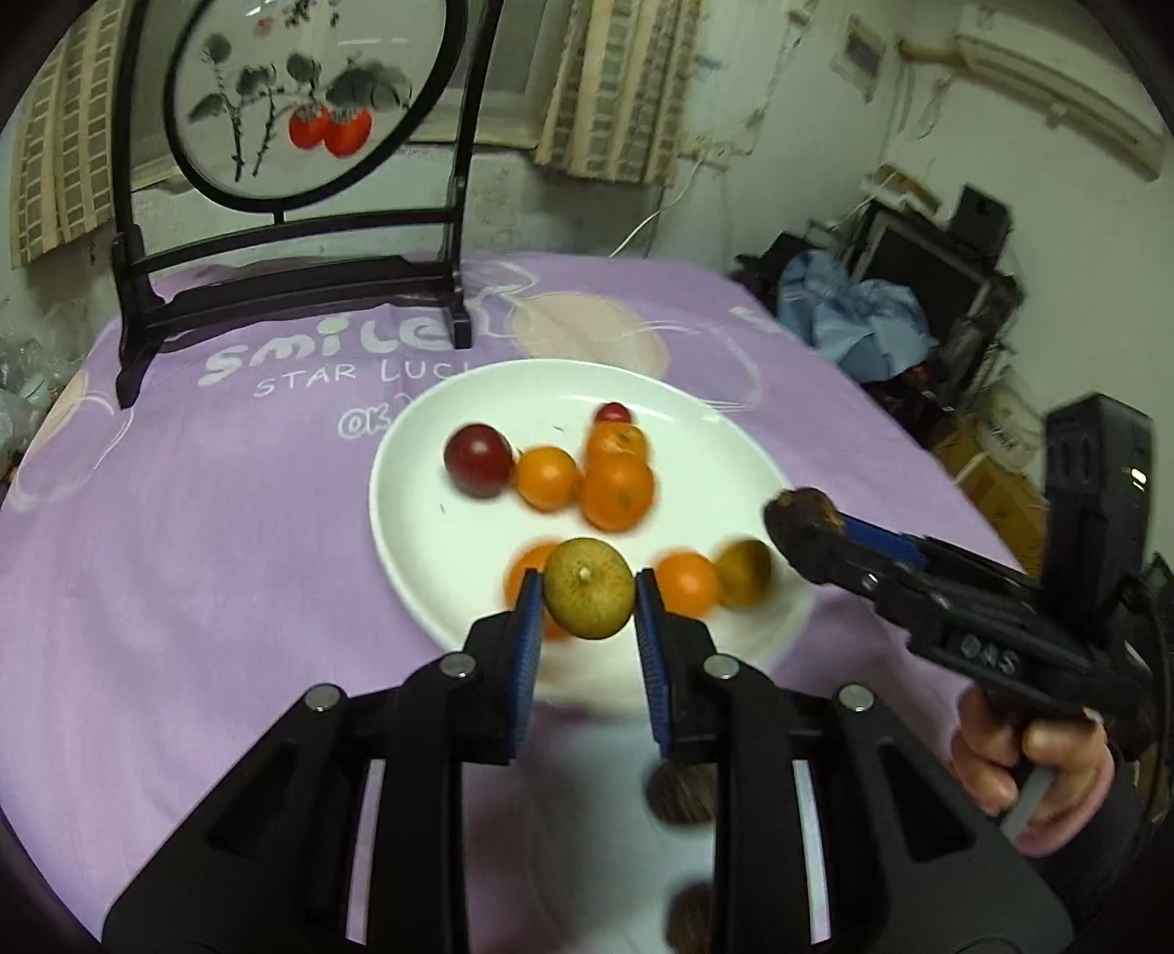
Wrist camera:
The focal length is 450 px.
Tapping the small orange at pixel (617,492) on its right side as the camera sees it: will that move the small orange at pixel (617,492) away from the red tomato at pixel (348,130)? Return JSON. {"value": "no"}
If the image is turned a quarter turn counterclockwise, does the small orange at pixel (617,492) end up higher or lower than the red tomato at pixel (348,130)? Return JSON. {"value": "higher"}
